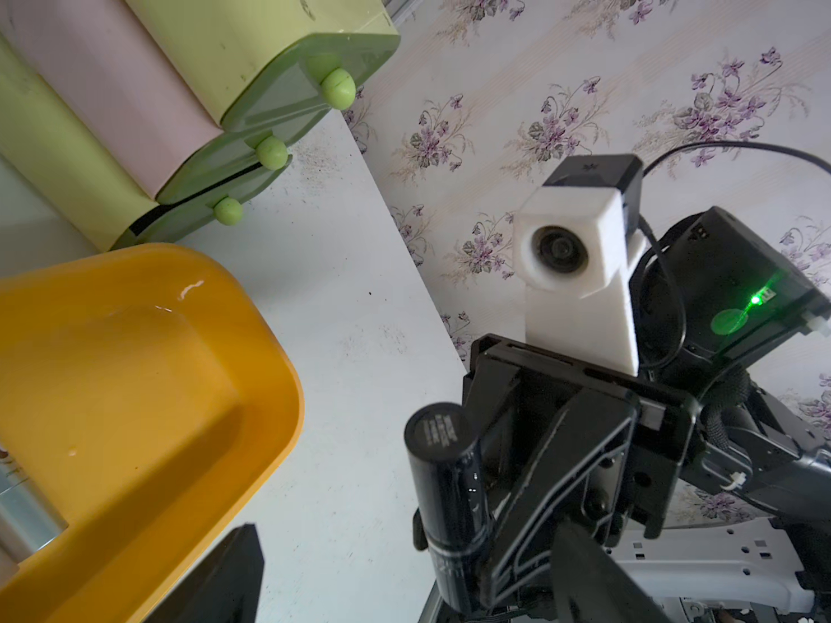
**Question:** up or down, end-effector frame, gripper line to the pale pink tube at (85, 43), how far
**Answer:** 125mm up

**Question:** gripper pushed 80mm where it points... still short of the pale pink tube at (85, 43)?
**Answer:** Yep

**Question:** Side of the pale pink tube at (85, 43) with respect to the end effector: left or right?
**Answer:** Left

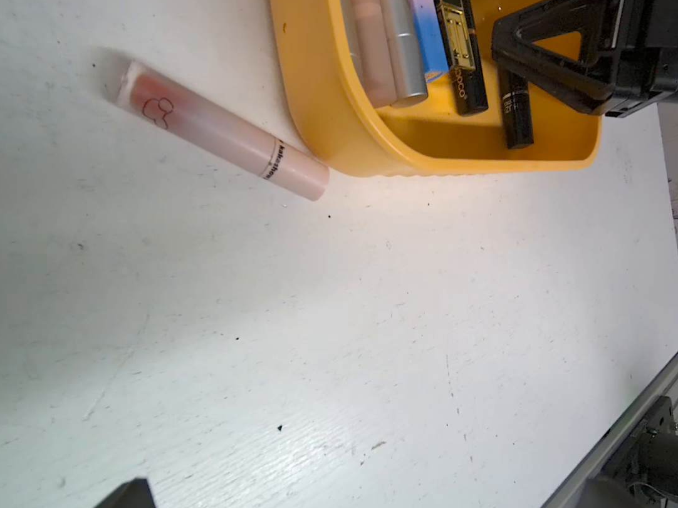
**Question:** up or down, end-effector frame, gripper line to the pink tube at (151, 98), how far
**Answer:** 68mm up

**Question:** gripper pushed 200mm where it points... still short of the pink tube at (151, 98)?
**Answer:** Nope

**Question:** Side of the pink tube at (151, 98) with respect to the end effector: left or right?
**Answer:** Left

